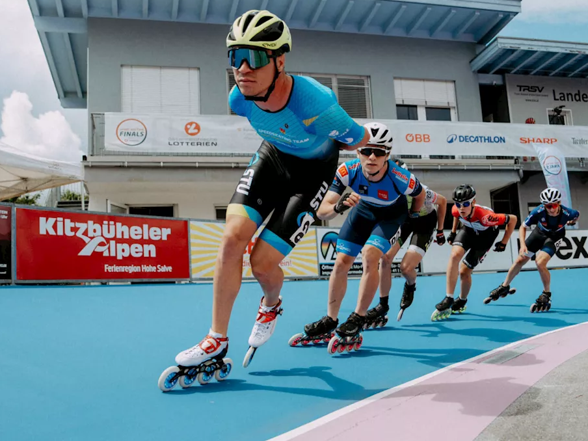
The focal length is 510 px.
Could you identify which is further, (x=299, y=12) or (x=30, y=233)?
(x=299, y=12)

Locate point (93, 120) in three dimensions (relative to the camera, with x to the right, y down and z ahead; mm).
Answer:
(-5924, -2965, 15108)

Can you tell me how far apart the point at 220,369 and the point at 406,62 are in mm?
18192

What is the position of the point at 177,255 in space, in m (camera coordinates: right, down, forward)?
(-2.63, 0.80, 11.55)

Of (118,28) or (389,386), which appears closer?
(389,386)

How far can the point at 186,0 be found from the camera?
16.5m

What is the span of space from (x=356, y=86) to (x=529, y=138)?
6291 millimetres

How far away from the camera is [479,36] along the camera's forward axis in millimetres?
20003

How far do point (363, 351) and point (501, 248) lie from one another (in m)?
4.04

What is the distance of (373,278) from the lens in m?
5.05

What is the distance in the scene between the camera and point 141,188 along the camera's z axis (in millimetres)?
16089

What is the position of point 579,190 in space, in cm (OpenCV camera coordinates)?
(1177, -125, 2127)

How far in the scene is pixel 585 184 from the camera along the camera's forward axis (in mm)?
21319

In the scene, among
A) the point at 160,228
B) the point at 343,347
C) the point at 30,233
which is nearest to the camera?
the point at 343,347

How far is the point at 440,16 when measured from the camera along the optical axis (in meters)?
18.8

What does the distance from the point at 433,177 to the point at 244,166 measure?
20.8 feet

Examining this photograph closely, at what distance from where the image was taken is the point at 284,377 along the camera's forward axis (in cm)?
362

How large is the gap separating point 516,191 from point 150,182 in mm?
14155

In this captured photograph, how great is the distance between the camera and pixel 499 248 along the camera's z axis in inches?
308

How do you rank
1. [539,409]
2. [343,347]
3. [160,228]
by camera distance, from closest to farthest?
[539,409] → [343,347] → [160,228]

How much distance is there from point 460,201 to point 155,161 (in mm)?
9903

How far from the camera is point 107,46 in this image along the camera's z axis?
1650 cm

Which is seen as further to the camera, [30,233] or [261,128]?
[30,233]
